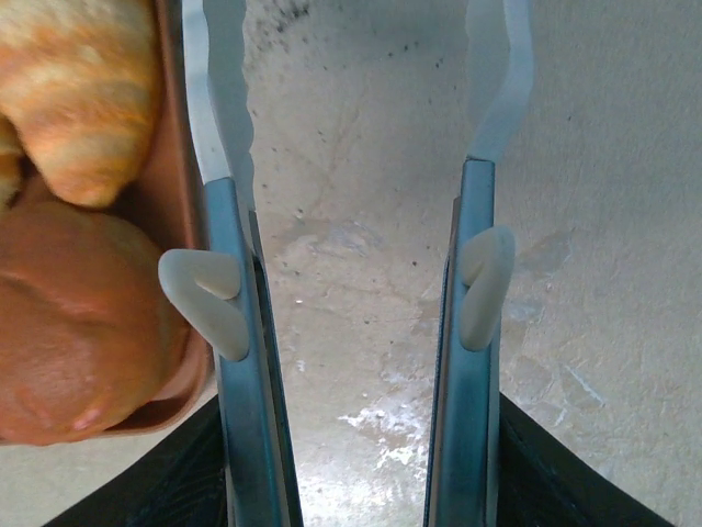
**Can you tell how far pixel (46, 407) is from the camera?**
0.151 metres

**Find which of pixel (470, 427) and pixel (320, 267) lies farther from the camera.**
pixel (320, 267)

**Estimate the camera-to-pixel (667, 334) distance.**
0.164 metres

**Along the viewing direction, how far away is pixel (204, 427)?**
0.075 metres

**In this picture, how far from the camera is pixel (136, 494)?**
0.056 metres

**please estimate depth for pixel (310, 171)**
0.181 metres

